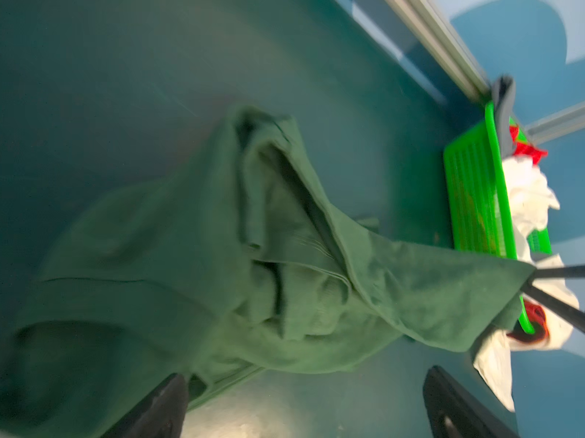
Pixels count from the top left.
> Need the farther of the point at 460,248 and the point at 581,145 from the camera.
the point at 581,145
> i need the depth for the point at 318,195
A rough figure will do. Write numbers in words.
twenty centimetres
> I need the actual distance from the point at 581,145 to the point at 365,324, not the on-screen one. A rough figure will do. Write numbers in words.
sixty-seven centimetres
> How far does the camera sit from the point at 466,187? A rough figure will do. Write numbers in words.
forty-two centimetres
